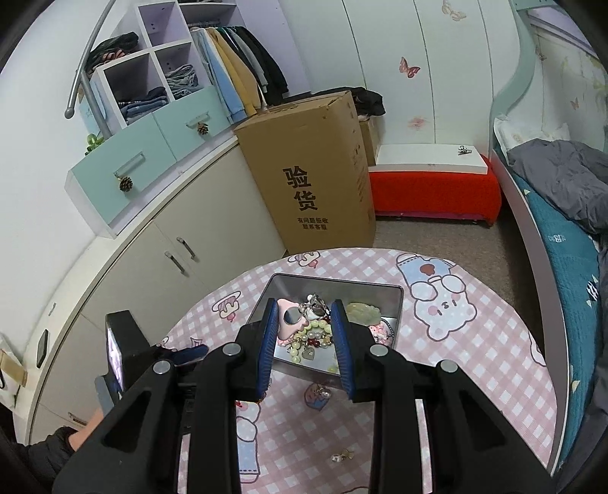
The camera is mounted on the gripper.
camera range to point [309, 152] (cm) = 82.8
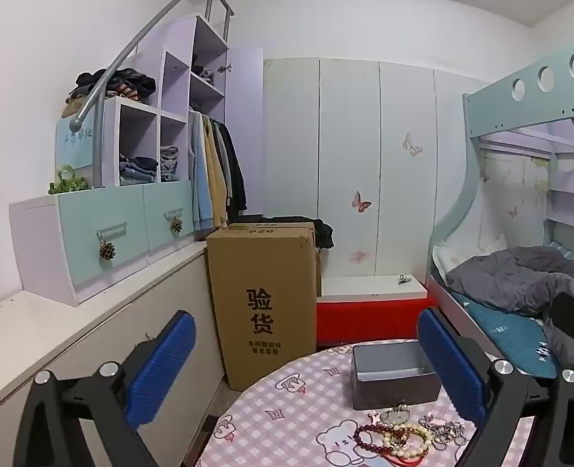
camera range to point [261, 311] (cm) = 114.9
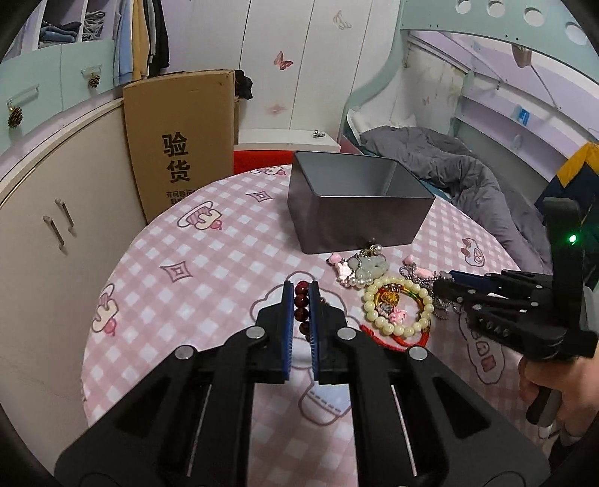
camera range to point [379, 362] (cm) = 6.2
